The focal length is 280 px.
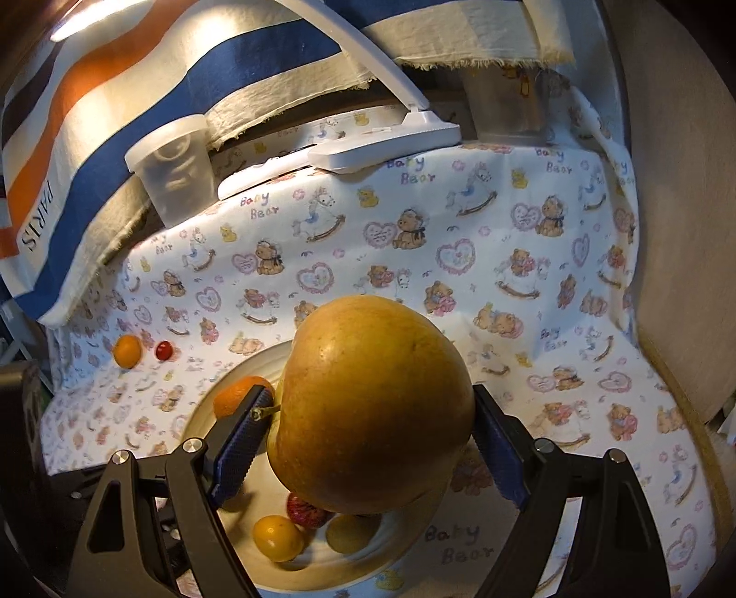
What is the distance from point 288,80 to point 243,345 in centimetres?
29.9

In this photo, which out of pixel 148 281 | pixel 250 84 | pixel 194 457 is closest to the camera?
pixel 194 457

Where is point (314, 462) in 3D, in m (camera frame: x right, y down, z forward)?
(-0.016, 0.044, 0.072)

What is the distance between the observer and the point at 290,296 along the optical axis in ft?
0.907

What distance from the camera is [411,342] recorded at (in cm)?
7.8

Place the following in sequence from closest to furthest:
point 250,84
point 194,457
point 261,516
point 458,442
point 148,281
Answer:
point 194,457 → point 458,442 → point 261,516 → point 250,84 → point 148,281

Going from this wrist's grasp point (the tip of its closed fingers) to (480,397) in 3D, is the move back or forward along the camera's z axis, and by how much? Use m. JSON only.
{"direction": "back", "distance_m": 0.033}

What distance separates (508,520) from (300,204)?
0.269 meters

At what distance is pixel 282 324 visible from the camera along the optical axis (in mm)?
290

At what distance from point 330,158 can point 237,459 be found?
0.196 meters

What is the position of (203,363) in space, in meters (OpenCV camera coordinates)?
(-0.190, 0.061, 0.282)

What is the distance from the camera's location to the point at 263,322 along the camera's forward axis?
29.3 centimetres

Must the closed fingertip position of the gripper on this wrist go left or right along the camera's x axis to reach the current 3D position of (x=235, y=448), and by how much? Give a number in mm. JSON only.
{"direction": "left", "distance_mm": 41}

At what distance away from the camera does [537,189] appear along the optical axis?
0.197m

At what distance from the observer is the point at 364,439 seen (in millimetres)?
69

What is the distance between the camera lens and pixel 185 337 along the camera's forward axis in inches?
12.23

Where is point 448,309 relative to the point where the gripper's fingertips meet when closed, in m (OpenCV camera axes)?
(0.076, -0.037, 0.135)

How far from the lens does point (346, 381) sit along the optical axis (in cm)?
7.2

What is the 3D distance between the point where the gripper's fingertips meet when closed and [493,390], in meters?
0.113

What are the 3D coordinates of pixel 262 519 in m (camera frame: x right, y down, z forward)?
(-0.058, 0.116, 0.117)

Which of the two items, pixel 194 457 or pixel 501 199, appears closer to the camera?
pixel 194 457

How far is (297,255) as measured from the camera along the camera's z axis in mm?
251

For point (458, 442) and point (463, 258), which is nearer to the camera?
point (458, 442)

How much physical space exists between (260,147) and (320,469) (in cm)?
35.6

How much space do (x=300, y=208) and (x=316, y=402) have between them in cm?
19.1

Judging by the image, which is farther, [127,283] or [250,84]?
[127,283]

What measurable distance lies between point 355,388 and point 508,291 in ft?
0.699
